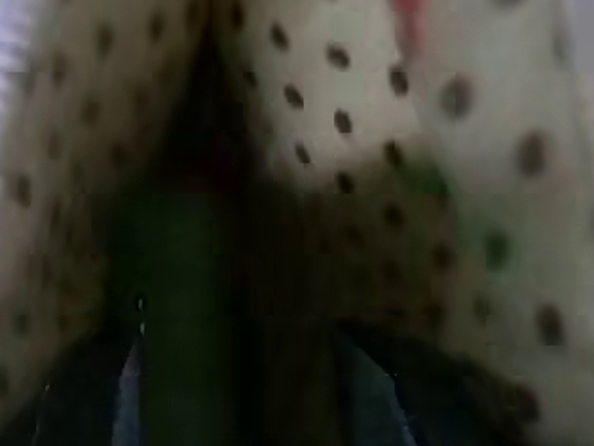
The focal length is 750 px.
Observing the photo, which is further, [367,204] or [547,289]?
[367,204]

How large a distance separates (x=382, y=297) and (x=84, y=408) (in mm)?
47

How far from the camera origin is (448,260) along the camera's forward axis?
87 millimetres

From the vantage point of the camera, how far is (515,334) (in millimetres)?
76

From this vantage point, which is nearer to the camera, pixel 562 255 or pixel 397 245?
pixel 562 255

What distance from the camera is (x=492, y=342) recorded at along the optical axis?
79 mm

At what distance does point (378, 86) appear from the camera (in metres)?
0.098

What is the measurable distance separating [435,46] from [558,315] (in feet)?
0.102

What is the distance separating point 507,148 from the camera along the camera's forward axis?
75mm

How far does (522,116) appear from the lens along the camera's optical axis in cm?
7.2

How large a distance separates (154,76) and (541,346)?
6.7cm

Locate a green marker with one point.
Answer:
(173,321)

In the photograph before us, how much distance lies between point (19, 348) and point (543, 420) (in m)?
0.051

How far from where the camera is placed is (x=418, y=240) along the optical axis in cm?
9.4

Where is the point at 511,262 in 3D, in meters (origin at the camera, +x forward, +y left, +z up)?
(0.077, -0.021, -0.004)

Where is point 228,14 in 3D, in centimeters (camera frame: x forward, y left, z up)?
(11.7, 1.1, 3.2)

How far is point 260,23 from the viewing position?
112 millimetres
